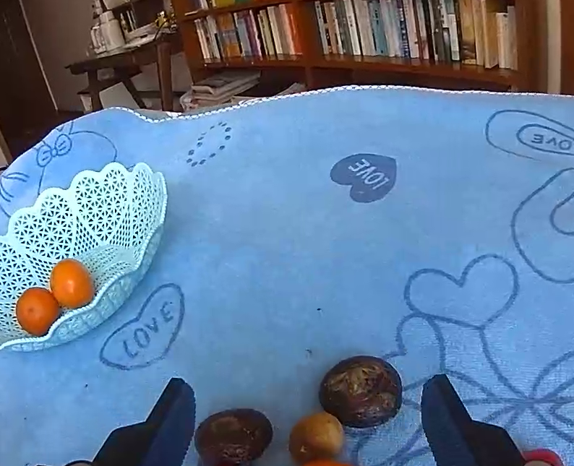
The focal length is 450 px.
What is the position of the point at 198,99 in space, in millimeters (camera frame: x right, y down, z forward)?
(-438, -664, 2108)

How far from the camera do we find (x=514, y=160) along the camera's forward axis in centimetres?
37.4

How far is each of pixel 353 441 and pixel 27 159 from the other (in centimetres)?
46.8

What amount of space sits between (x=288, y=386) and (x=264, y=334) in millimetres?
45

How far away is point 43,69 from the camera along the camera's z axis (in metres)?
4.694

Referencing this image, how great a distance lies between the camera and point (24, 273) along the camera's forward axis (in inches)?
14.98

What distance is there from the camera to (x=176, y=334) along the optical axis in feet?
0.974

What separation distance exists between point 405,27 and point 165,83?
1265mm

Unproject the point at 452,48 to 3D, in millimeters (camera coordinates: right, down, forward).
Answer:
(495, -574, 1210)

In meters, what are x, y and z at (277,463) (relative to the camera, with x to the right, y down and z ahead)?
(-0.006, 0.116, 0.205)

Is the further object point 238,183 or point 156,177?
point 238,183

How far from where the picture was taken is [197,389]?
0.255 metres

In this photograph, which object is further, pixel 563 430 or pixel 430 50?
pixel 430 50

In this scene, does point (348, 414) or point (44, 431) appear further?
point (44, 431)

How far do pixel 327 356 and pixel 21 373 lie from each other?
241 millimetres

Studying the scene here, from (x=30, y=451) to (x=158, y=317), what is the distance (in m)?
0.136

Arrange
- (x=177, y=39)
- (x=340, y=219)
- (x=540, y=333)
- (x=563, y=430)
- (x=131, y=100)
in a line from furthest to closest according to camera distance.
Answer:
1. (x=131, y=100)
2. (x=177, y=39)
3. (x=340, y=219)
4. (x=540, y=333)
5. (x=563, y=430)

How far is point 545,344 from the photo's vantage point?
8.63 inches

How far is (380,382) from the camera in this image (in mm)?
210

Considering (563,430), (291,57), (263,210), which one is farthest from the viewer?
(291,57)

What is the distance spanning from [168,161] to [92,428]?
0.352 m

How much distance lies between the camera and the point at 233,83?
2.029 m

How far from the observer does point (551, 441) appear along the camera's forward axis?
0.174m
